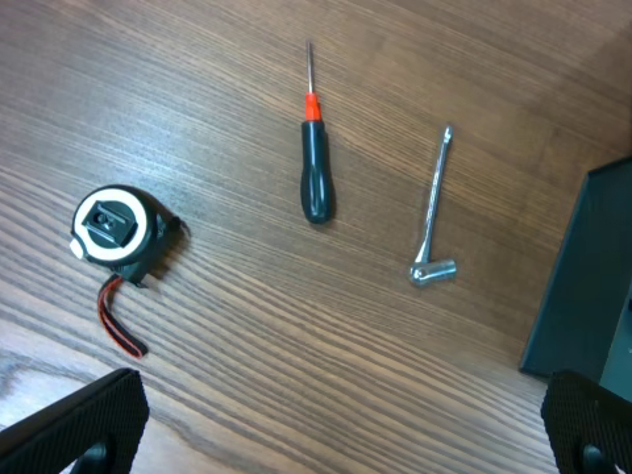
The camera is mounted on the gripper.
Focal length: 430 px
(1) In the camera image, which one lacks the other on its left side: the red-and-black screwdriver at (x=316, y=182) or the small socket wrench at (x=428, y=271)?
A: the small socket wrench B: the red-and-black screwdriver
Solution: B
(2) Which border of the frame, right or left, lies nearest the small socket wrench at (x=428, y=271)?
A: left B: right
Solution: B
